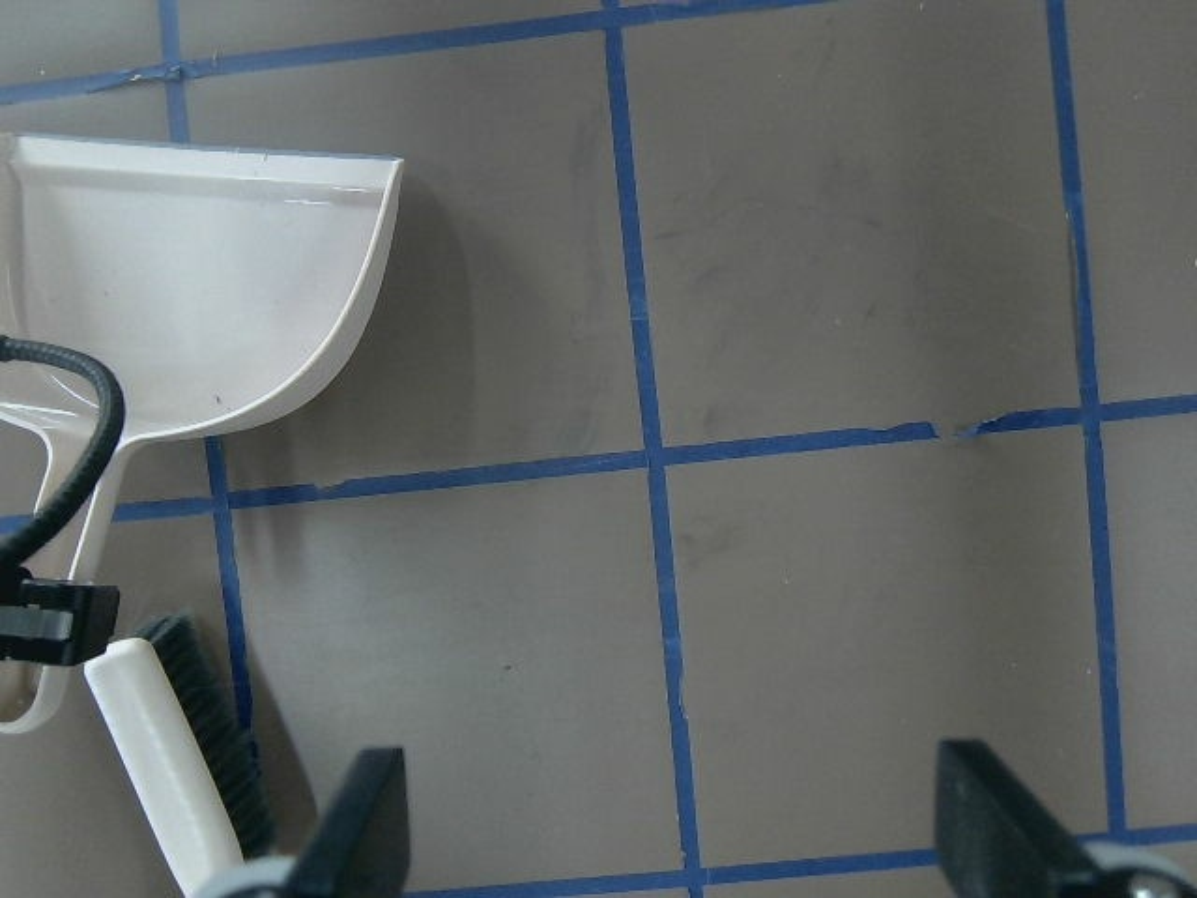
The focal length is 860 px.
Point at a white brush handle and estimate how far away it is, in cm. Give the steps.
Pixel: (126, 678)
Edges: (131, 778), (198, 748)
Size in the image = sqrt((198 - 131)^2 + (778 - 748)^2) = 73 px
Physical size ≈ 3.5 cm
Distance = focal length * physical size / size in the image = 860 * 3.5 / 73 = 41.2 cm
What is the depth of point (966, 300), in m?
0.465
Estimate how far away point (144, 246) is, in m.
0.472
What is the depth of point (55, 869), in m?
0.499
